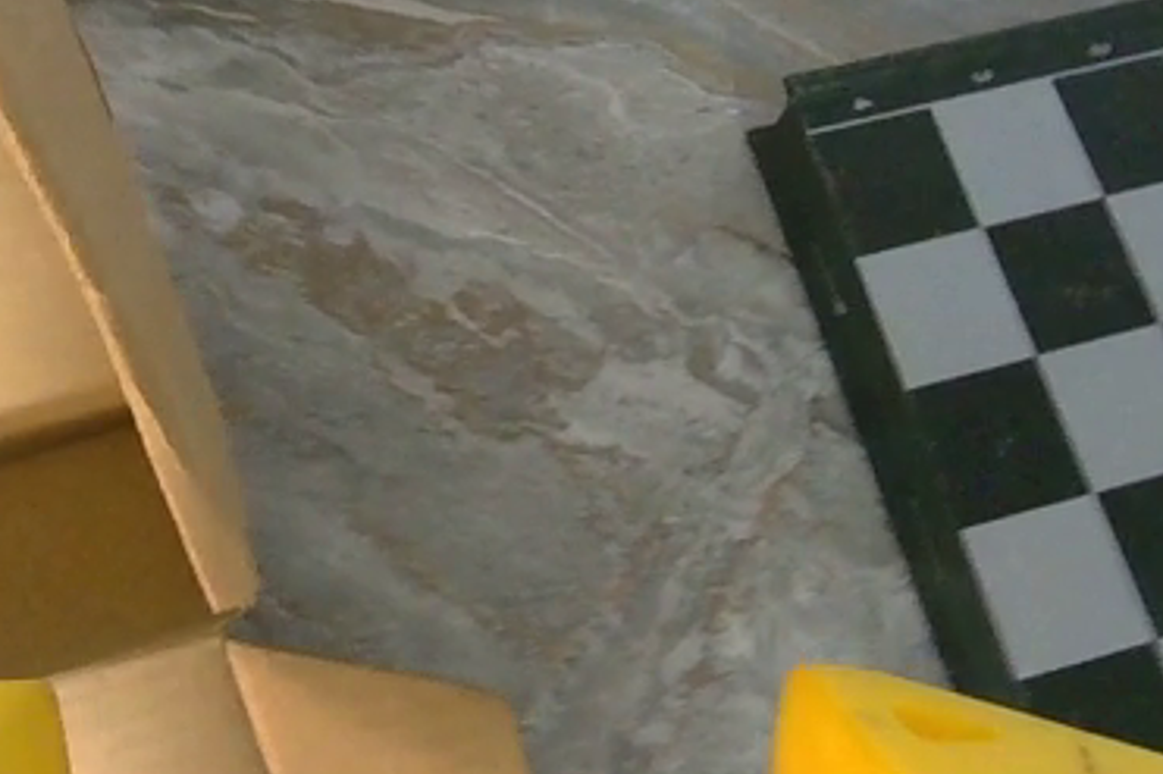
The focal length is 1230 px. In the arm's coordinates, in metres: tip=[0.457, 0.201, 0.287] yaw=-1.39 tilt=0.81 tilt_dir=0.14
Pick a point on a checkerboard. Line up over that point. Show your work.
Checkerboard: at (1126, 365)
Where the gripper would land: (391, 742)
Offset right in the image ≈ 0.210 m
Offset up in the image ≈ 0.095 m
Image right, in the arm's axes = (cos(yaw), sin(yaw)) = (cos(-1.39), sin(-1.39)) = (0.180, -0.984)
Image up, in the arm's axes = (-sin(yaw), cos(yaw)) = (0.984, 0.180)
Move = offset right × image right + offset up × image up = 0.210 × (0.180, -0.984) + 0.095 × (0.984, 0.180) = (0.131, -0.190) m
Target = tip + move = (0.457, 0.201) + (0.131, -0.190) = (0.588, 0.011) m
Length of the move = √(0.131² + (-0.190)²) = 0.231 m
Lined up to begin with (within 0.02 m)? 0.231 ≥ 0.02, so no
